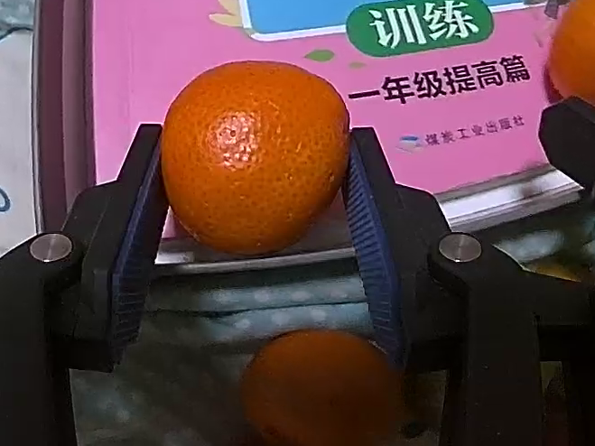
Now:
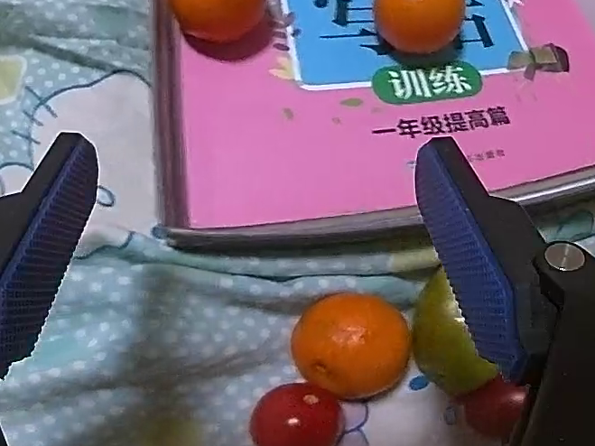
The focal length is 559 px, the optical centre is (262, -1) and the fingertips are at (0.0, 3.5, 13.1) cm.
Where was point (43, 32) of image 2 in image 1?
out of view
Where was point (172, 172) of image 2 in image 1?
[74, 159]
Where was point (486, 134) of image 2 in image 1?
[500, 95]
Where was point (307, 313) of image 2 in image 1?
[256, 359]
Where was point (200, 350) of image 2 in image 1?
[117, 410]
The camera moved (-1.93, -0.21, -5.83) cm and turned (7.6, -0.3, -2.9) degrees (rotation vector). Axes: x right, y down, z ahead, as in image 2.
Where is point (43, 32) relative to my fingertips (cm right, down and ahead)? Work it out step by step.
Same point in image 1: out of view, so can't triangulate
Depth by eye ≈ 21.6 cm
Right of the camera ≈ -8.9 cm
Down from the camera ≈ 1.3 cm
From the fingertips = (right, down, depth) - fingertips = (-8.9, 1.3, 21.6) - (0.0, 3.5, 13.1) = (-8.9, -2.2, 8.5) cm
Between the fingers? no
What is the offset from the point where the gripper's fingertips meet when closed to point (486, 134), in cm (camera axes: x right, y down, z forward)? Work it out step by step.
Same point in image 1: (500, 95)
Lens distortion: too large to triangulate
Depth by eye ≈ 21.3 cm
Right of the camera ≈ 9.3 cm
Down from the camera ≈ 5.6 cm
From the fingertips = (right, down, depth) - fingertips = (9.3, 5.6, 21.3) - (0.0, 3.5, 13.1) = (9.3, 2.1, 8.2) cm
Between the fingers? no
